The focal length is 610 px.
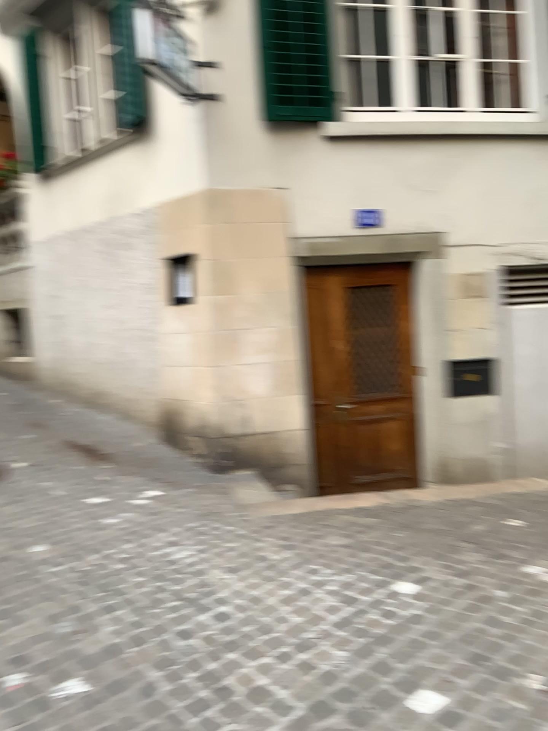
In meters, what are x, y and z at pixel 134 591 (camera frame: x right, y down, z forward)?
(-0.66, 1.10, 2.89)

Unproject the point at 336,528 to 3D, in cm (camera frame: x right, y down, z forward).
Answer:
(38, 101, 363)

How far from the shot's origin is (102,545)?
3439 millimetres

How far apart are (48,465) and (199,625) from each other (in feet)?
9.43

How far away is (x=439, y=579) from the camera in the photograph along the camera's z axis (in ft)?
9.39

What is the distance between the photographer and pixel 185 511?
403 cm

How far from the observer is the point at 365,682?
2.12 metres

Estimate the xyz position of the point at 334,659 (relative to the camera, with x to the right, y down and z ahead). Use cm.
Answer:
(23, 112, 226)

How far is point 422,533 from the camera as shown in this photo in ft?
11.5

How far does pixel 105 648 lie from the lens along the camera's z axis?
7.96ft

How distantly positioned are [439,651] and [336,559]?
923 millimetres

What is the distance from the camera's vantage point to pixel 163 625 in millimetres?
2566

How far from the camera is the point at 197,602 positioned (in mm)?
2744

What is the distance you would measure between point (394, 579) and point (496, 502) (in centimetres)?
150

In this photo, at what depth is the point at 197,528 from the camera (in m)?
3.69
